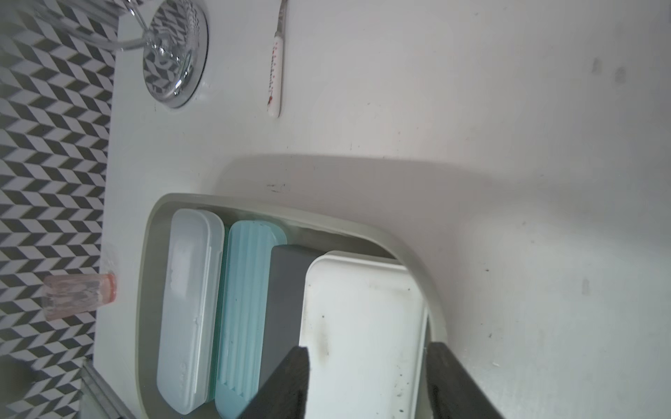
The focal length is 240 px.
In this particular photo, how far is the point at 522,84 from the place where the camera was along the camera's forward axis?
0.522 feet

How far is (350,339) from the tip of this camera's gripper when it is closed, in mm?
72

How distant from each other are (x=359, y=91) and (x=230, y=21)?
233 mm

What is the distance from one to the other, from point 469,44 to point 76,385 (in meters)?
0.920

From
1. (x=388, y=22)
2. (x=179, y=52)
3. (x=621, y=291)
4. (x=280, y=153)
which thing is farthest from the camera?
(x=179, y=52)

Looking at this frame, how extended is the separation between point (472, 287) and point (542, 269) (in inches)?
1.72

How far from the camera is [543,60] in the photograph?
0.154m

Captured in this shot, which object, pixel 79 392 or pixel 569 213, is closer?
pixel 569 213

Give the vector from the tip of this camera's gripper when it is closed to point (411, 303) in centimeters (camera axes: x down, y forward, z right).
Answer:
(0.0, 5.4, 3.6)

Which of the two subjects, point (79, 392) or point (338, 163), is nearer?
point (338, 163)

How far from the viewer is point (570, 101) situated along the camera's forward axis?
0.483 feet

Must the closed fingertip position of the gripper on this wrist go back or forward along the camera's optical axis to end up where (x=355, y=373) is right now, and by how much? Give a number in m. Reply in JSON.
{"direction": "forward", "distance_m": 0.065}

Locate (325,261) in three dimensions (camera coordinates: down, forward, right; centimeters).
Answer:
(3.0, 17.1, -1.5)

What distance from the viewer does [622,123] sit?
0.136 metres

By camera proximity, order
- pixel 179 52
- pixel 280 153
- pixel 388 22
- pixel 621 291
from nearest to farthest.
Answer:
pixel 621 291 → pixel 388 22 → pixel 280 153 → pixel 179 52

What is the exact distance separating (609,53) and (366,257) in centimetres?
18.7

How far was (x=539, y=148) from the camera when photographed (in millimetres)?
154

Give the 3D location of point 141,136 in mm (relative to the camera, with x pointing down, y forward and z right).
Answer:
(-135, 425, -374)

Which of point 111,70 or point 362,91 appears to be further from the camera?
point 111,70

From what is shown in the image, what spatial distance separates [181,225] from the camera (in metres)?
0.270

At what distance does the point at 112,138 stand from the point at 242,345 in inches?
21.18

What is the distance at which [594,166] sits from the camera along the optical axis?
5.56 inches

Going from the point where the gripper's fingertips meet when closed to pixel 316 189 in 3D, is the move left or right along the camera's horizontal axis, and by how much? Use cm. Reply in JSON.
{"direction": "left", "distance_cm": 3.5}

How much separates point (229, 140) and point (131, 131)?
0.979 feet

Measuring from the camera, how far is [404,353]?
14.8cm

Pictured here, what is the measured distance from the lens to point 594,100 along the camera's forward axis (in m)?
0.142

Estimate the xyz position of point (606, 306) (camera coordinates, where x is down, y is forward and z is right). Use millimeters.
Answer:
(50, 138, 153)
